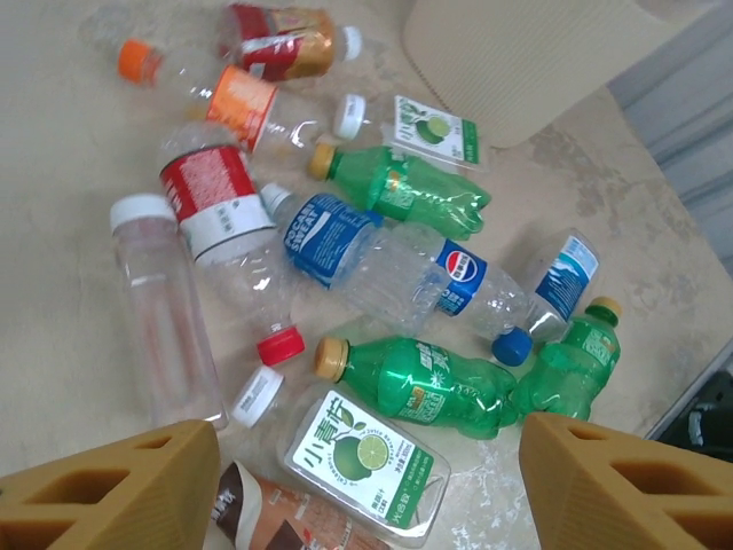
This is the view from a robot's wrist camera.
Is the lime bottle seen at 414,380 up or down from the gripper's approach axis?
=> down
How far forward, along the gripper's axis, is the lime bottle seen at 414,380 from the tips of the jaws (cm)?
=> 17.9
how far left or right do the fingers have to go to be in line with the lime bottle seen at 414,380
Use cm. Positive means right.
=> +3.4
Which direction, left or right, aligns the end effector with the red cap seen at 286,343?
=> left
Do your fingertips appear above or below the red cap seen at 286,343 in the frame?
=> below
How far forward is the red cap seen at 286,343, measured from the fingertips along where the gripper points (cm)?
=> 18.8
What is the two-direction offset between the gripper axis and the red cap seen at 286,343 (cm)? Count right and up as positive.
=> (-5.4, -10.9)
